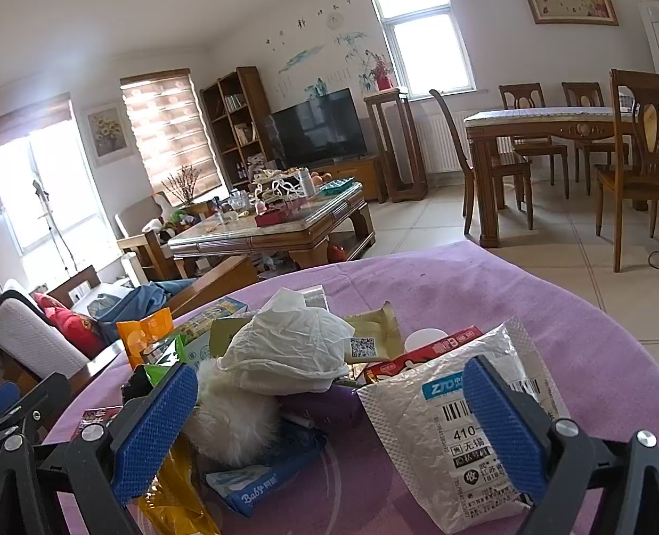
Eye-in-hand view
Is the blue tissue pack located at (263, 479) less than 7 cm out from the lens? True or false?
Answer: False.
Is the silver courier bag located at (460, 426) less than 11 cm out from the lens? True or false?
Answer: False.
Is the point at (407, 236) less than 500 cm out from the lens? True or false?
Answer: True.
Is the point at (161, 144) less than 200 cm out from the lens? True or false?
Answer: False.
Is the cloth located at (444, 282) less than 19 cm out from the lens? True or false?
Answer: False.
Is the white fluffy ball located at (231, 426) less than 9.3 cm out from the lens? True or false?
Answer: False.
